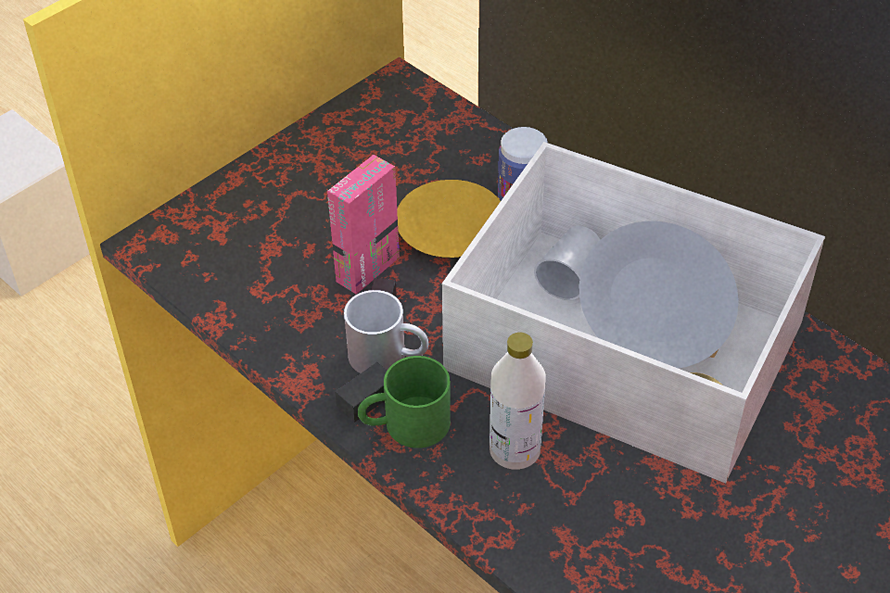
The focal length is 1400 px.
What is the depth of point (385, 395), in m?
1.759
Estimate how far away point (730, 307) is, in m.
1.825
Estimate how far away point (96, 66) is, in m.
1.860
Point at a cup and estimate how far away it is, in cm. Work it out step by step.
Location: (565, 263)
Edges: (552, 295), (577, 226)
Size in the image = √((577 - 552)² + (295 - 226)²) = 73 px
True size ≈ 10.2 cm
Depth = focal length · true size / size in the image = 1400 · 10.2 / 73 = 195.6 cm
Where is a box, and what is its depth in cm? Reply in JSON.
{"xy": [364, 223], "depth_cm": 189.8}
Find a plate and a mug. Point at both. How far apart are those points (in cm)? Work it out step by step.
Plate: at (659, 293), depth ≈ 184.3 cm
Mug: at (413, 389), depth ≈ 183.2 cm
Difference across the image ≈ 34.7 cm
Depth difference = 184.3 - 183.2 = 1.1 cm
Total distance = √(difference across the image² + depth difference²) = √(34.7² + 1.1²) = 34.7 cm
